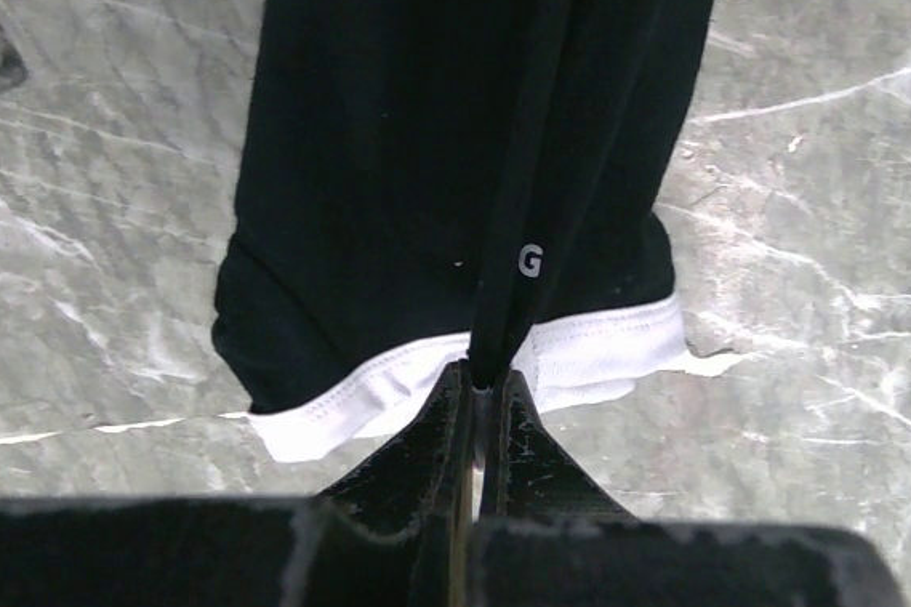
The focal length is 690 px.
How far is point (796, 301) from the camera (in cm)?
22.5
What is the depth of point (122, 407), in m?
0.220
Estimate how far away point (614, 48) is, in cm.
14.7
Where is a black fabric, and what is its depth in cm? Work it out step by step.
Pixel: (396, 45)
Edge pixels: (249, 124), (657, 189)
Size in the image = sqrt((657 - 249)**2 + (189 - 124)**2) = 413 px
True size ~ 11.1 cm
Distance from the camera = focal length * true size / size in the image = 690 * 11.1 / 413 = 18.5 cm
